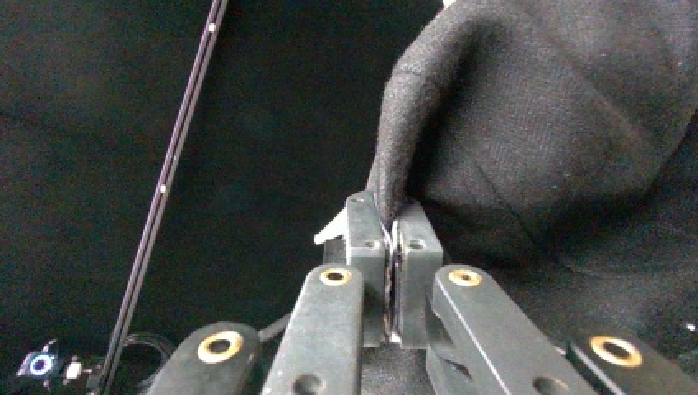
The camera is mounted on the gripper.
Q: How far does the camera sit from the spot at (x=282, y=195)? In inches, please. Reply in plain English.
A: Its depth is about 52.5 in.
Q: Measure the straight-line distance from the spot at (x=282, y=195) to the spot at (x=40, y=78). In inches, please. Reply in plain English.
A: Straight line: 30.7 in.
Q: camera to the spot at (x=277, y=43) distance pls
In inches, please. Reply in plain English.
A: 47.7 in from the camera.
Q: What is the distance between the camera and the spot at (x=129, y=190)? In inches, please. Reply in plain English.
A: Approximately 45.0 in.
Q: Let me know the depth of the spot at (x=40, y=78). In inches, please. Reply in plain English.
A: 39.5 in, roughly.
Q: How much distance separates the camera from the spot at (x=99, y=43)? In inches, please. Reply in plain English.
A: Somewhere near 40.7 in.
Q: If you measured straight from the spot at (x=129, y=190) to the spot at (x=277, y=43) with a ruler, what would you get? In inches, please. Reply in plain English.
A: Somewhere around 26.9 in.
